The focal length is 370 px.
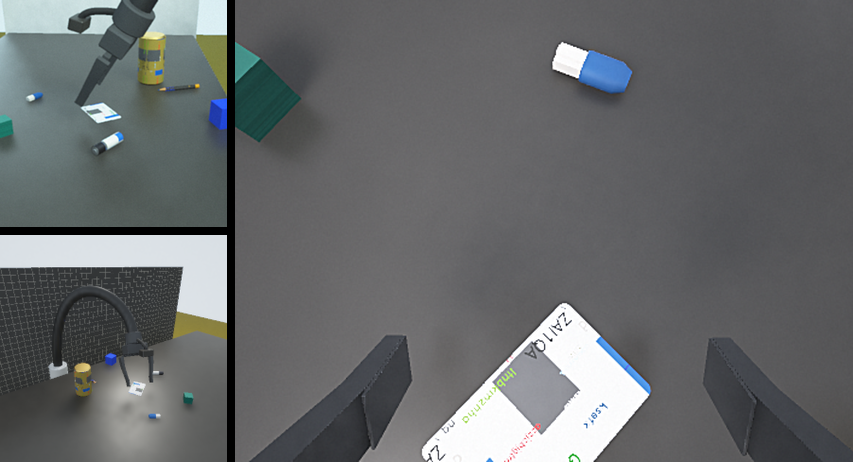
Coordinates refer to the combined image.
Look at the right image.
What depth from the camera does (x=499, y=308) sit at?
169mm

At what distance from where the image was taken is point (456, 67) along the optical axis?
197 millimetres

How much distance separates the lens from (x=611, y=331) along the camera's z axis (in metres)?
0.168

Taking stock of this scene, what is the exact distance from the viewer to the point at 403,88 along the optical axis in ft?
0.633

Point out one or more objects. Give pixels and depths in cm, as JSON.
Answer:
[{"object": "plug", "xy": [592, 68], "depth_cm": 18.7}, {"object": "card", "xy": [546, 401], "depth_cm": 15.9}]

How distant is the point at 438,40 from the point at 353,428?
0.186 metres

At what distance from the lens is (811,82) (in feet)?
0.668

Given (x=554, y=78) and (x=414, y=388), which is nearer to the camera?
(x=414, y=388)

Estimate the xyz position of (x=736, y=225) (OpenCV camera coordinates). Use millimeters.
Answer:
(94, -3, 182)

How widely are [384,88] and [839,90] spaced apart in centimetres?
24.3

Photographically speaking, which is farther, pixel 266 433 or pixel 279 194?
pixel 279 194

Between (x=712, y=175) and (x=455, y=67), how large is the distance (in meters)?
0.144

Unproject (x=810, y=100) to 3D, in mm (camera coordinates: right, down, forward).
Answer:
(143, -70, 201)

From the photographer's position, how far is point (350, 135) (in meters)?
0.186

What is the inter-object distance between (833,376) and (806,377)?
0.042ft

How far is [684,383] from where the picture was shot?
0.538 ft

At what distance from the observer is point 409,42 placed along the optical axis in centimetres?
19.9
